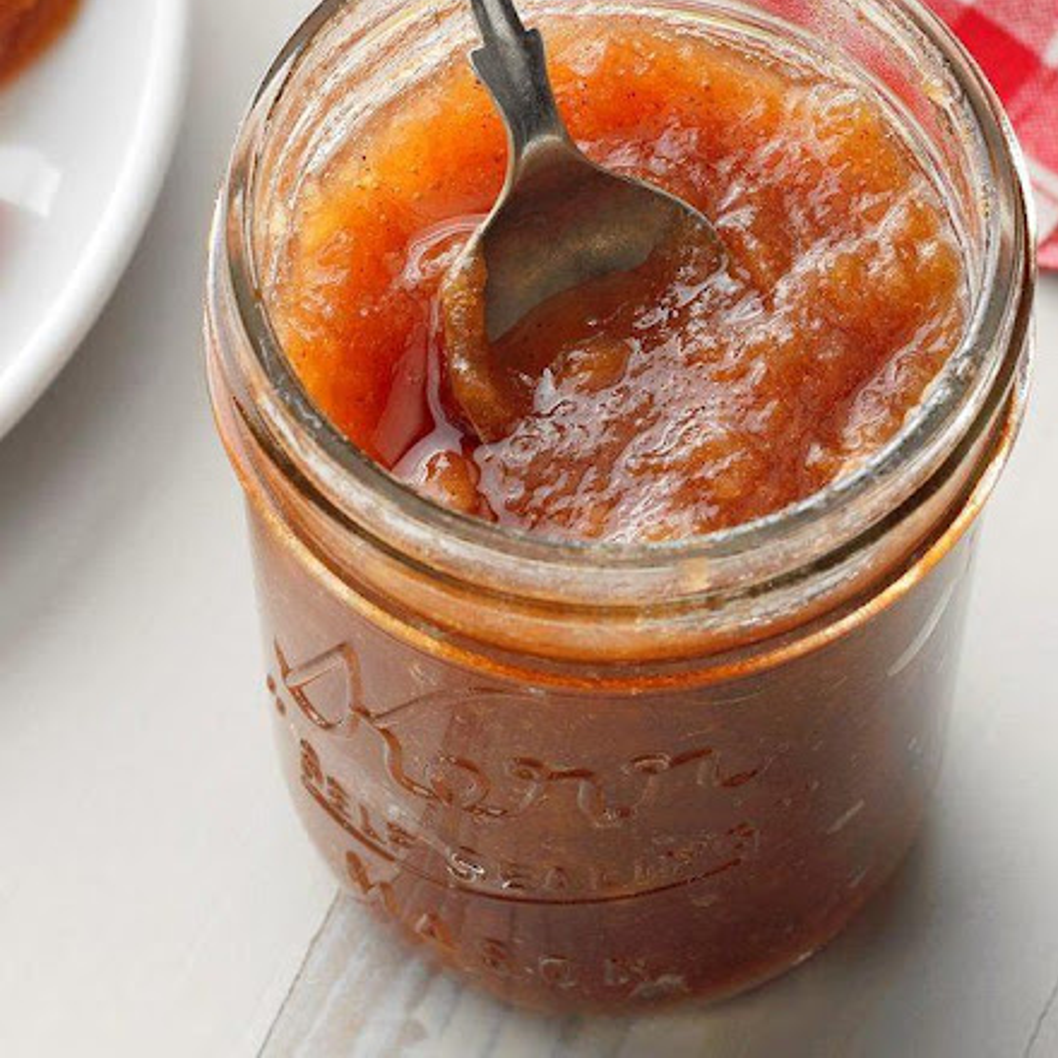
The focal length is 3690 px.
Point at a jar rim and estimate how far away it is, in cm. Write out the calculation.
Position in the image: (780, 527)
Opposite edges: (210, 296), (1025, 296)
Size in pixels = 1025 - 210 = 815 px
Actual size ≈ 8.4 cm
Distance = focal length × actual size / size in pixels = 3690 × 8.4 / 815 = 38.0 cm
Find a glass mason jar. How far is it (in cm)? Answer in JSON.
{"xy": [621, 667], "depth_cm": 39.0}
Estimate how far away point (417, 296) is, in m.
0.416
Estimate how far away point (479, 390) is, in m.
0.407
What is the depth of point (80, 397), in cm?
51.3
